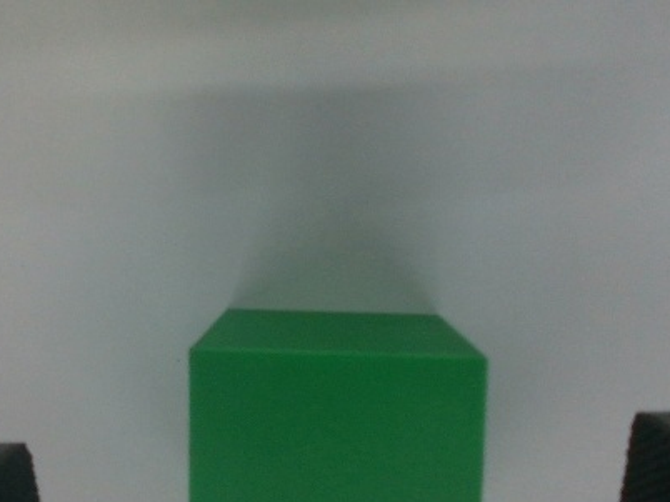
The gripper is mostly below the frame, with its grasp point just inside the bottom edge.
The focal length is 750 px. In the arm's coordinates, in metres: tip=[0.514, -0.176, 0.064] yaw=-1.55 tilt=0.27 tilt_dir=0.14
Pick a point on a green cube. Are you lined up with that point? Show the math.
Green cube: pixel (339, 394)
Spot straight below the gripper: (328, 452)
Error right in the image ≈ 0.002 m
Error up in the image ≈ 0.011 m
Image right, in the arm's axes = (cos(yaw), sin(yaw)) = (cos(-1.55), sin(-1.55)) = (0.021, -1.000)
Image up, in the arm's axes = (-sin(yaw), cos(yaw)) = (1.000, 0.021)
Move = error right × image right + error up × image up = 0.002 × (0.021, -1.000) + 0.011 × (1.000, 0.021) = (0.011, -0.002) m
Target = tip + move = (0.514, -0.176) + (0.011, -0.002) = (0.525, -0.178) m
Length of the move = √(0.011² + (-0.002)²) = 0.011 m
Lined up (within 0.02 m)? 0.011 < 0.02, so yes
